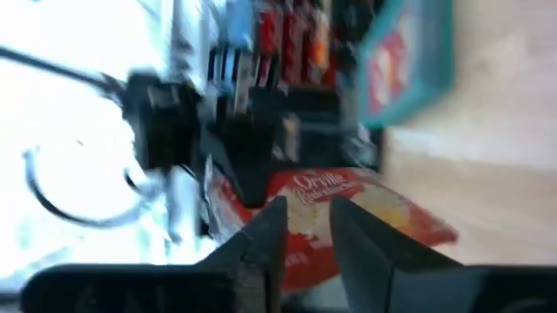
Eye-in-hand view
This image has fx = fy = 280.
The teal basket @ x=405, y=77: lateral and vertical shift needed to align the TCP?
[A] 178 mm right, 21 mm up [B] 178 mm right, 21 mm down [C] 178 mm left, 21 mm down [D] 178 mm left, 21 mm up
[A] 178 mm right, 21 mm up
How far to go forward till I'm level with the teal basket?
[A] 157 mm [B] 341 mm [C] 502 mm [D] 231 mm
[B] 341 mm
